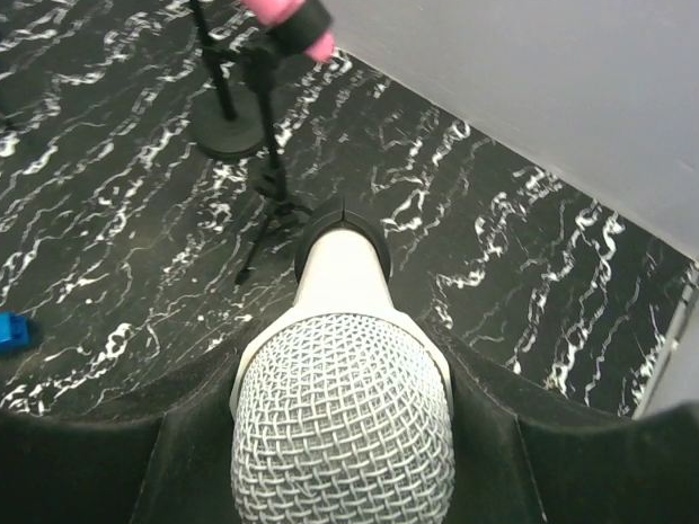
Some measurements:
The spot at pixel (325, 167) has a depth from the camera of 614 mm.
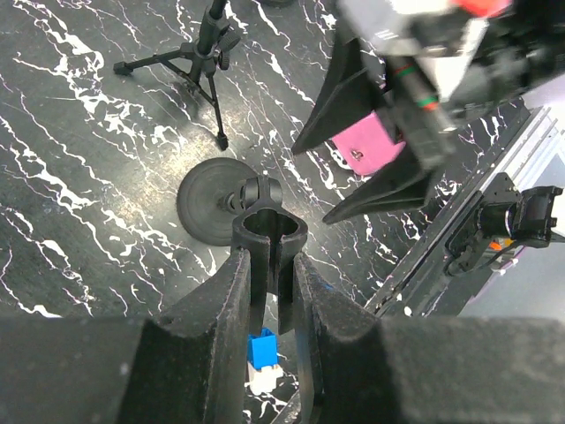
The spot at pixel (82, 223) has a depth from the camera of 403 mm.
